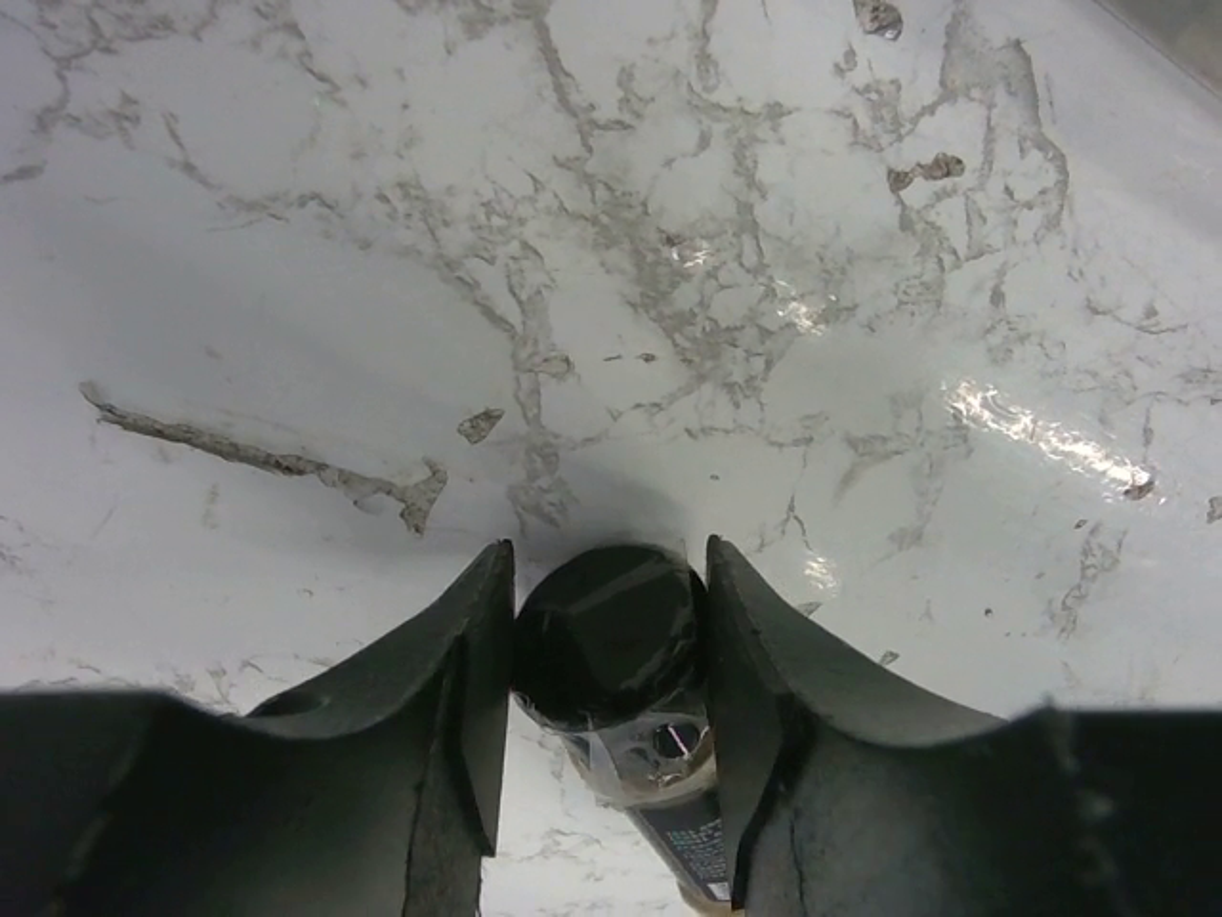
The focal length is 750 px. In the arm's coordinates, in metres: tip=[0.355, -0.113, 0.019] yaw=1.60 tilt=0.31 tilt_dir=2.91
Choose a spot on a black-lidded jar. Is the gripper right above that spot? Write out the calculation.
Black-lidded jar: at (608, 660)
Going straight down, the gripper lands at: (613, 554)
Gap right in the image ≈ -0.003 m
Gap up in the image ≈ -0.004 m
Image right, in the arm's axes = (cos(yaw), sin(yaw)) = (cos(1.60), sin(1.60)) = (-0.029, 1.000)
Image up, in the arm's axes = (-sin(yaw), cos(yaw)) = (-1.000, -0.029)
Move = gap right × image right + gap up × image up = -0.003 × (-0.029, 1.000) + (-0.004) × (-1.000, -0.029) = (0.004, -0.003) m
New position = tip + move = (0.355, -0.113) + (0.004, -0.003) = (0.359, -0.116) m
Length of the move = √(0.004² + (-0.003)²) = 0.005 m
Lined up (within 0.02 m)? 0.005 < 0.02, so yes
